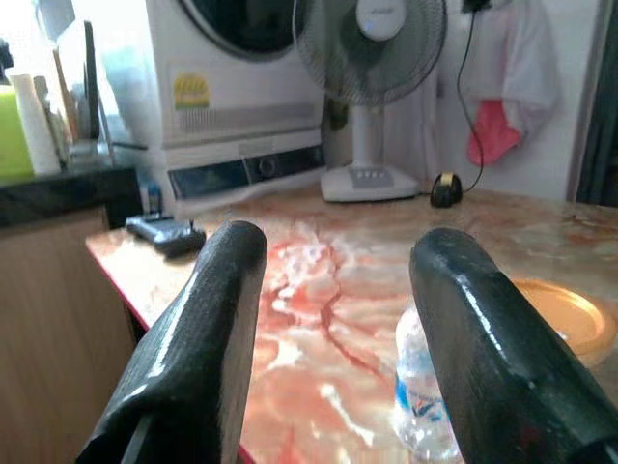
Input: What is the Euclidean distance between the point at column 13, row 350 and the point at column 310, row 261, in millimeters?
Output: Around 790 mm.
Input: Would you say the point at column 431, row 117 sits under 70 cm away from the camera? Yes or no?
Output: No.
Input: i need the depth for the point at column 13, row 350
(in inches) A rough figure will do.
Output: Around 35 in.
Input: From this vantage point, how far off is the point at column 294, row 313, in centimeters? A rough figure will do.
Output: Around 47 cm.
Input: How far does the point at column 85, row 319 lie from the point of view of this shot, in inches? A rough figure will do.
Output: Around 39 in.
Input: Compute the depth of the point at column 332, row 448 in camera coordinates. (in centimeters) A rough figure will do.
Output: Around 29 cm.
